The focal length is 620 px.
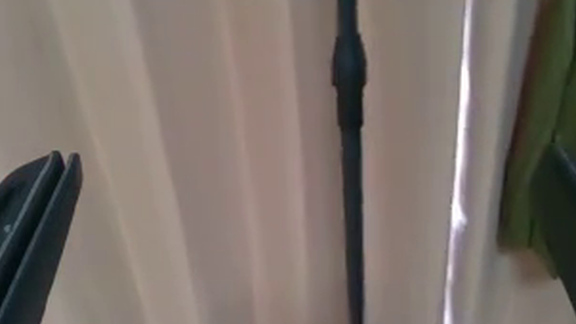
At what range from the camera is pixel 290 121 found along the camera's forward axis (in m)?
0.84

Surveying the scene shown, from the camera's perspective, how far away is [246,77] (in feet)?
2.77

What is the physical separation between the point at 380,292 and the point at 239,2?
0.55 meters

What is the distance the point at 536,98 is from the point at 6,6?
0.67m

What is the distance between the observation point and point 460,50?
769 millimetres

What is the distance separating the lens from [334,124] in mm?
882

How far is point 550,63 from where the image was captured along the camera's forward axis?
2.539 ft

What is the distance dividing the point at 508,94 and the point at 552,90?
50 mm

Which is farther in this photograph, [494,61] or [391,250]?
[391,250]

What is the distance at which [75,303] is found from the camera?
3.402 feet

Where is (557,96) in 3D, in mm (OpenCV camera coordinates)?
(325, -78, 780)

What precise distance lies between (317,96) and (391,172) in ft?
0.55

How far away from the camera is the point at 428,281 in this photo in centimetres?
99.5

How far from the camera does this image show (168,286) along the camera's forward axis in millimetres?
1017

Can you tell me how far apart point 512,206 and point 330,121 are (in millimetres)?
290

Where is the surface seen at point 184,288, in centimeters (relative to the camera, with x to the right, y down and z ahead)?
(-17.5, 21.1, 100.3)

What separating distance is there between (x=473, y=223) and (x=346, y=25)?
464 millimetres

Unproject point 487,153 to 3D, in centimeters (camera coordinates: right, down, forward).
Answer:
(26.2, -0.9, 84.8)

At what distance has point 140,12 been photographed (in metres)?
0.74
